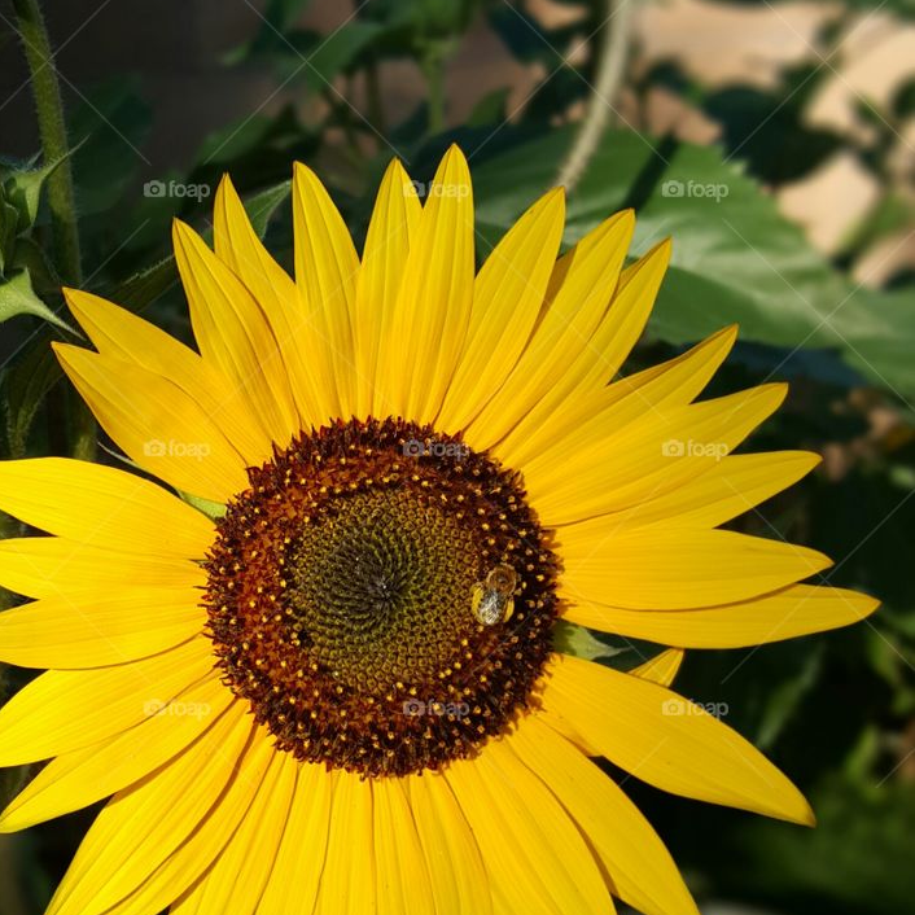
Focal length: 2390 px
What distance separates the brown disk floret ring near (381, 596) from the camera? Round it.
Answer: 49 cm
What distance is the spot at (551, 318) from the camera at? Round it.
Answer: 46 cm
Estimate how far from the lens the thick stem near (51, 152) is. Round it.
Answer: 47 cm
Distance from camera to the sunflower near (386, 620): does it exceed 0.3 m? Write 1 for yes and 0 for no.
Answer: 1
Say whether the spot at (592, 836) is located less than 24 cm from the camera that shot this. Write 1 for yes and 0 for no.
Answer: 0
